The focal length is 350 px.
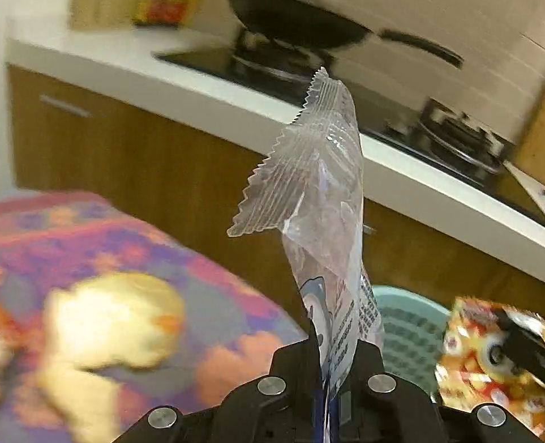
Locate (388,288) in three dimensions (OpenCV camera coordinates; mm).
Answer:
(168, 97, 483)

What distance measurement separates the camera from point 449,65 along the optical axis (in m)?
0.790

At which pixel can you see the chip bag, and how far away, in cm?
[476,354], 16.3 cm

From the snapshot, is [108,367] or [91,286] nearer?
[108,367]

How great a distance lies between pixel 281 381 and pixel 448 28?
0.979 m

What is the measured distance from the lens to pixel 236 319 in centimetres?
28.9

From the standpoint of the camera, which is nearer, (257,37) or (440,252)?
(440,252)

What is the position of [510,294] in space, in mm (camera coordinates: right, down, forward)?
(364, 114, 439)

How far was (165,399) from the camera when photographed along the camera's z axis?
0.215m

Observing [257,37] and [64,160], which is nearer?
[64,160]

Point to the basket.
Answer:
[402,331]

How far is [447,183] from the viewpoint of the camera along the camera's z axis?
1.374 ft

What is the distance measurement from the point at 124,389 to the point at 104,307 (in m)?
0.067

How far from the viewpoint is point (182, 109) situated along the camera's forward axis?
1.450 feet

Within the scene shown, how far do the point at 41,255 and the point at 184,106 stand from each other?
0.264m

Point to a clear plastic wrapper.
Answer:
[323,207]

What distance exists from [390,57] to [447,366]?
0.882 metres

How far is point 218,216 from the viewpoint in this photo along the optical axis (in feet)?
1.730

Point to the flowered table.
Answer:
[159, 252]

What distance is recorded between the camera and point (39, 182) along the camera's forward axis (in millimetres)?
632

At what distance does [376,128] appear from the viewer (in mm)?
495
